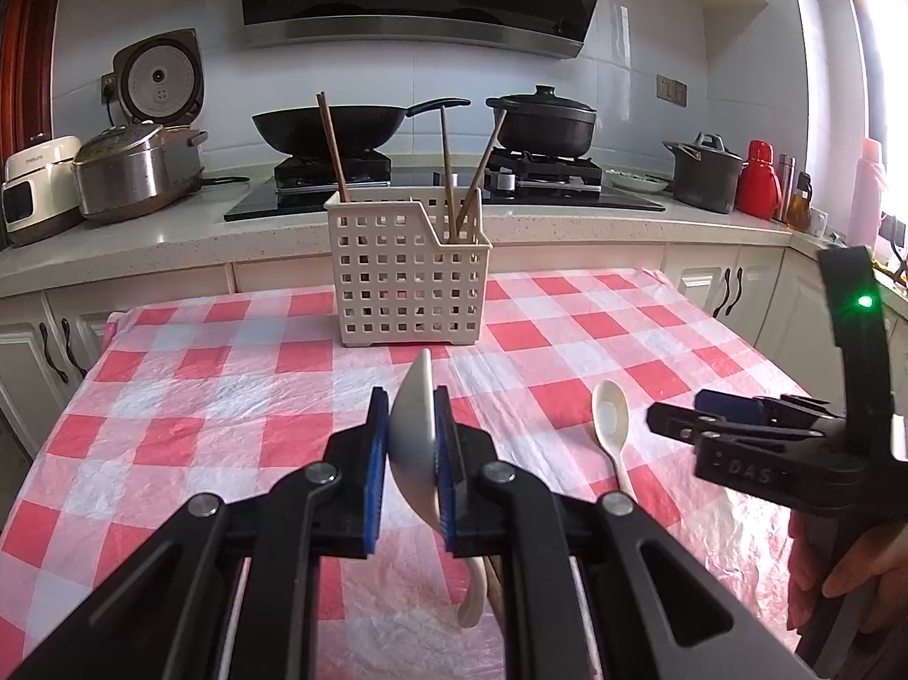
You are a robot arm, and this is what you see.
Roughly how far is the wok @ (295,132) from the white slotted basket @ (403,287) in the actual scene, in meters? ~0.427 meters.
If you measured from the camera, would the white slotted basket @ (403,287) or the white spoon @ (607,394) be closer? The white spoon.
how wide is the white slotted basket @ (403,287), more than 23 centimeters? No.
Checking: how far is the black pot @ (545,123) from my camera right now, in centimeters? ~67.5 centimeters.
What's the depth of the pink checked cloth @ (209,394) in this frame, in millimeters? ~316 millimeters.
